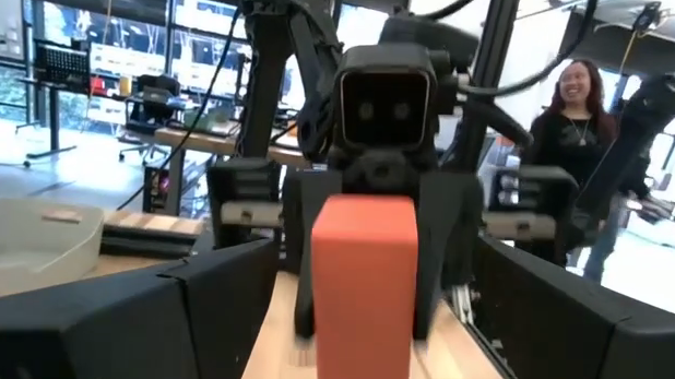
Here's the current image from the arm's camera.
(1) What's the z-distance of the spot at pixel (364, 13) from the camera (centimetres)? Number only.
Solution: 393.8
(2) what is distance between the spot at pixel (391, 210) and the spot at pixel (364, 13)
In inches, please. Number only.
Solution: 169.5
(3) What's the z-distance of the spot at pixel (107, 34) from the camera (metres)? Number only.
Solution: 3.543
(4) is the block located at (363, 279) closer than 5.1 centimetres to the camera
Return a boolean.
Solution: False
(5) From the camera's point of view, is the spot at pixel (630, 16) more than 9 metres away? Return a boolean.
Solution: False
